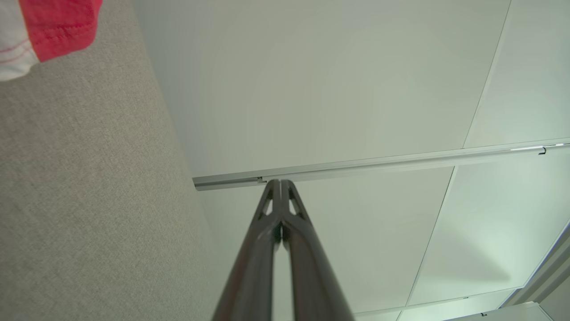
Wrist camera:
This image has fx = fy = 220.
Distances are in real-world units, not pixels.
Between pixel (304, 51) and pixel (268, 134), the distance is 10.6in.
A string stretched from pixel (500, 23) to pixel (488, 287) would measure 65.9in.
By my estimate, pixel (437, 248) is 45.7in from the camera.
